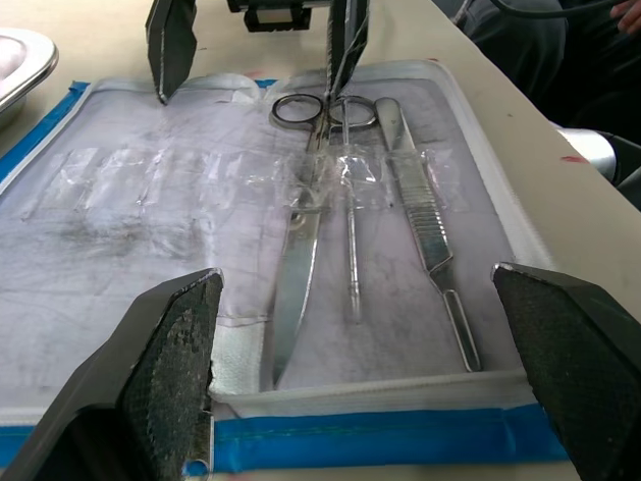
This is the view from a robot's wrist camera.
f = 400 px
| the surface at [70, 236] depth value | 12.4 cm |
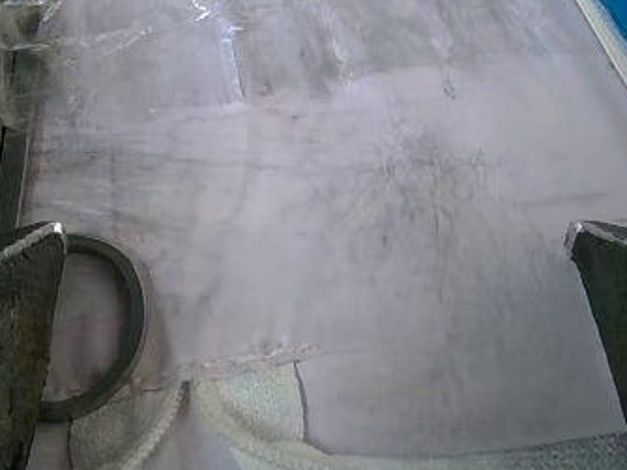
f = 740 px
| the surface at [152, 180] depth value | 11.2 cm |
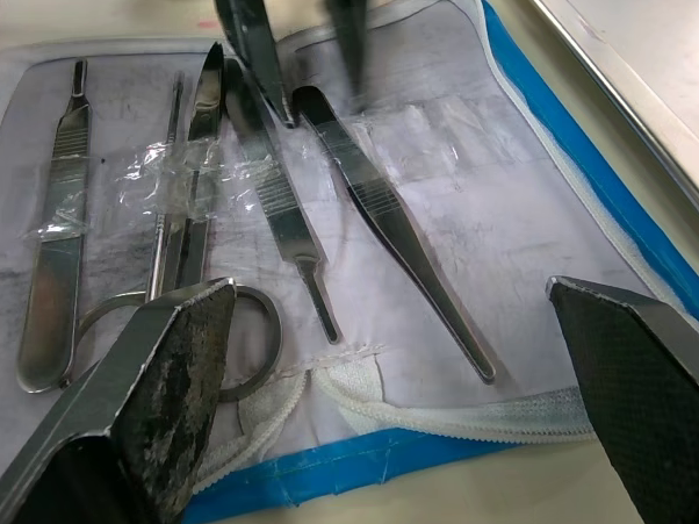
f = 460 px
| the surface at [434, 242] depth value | 11.5 cm |
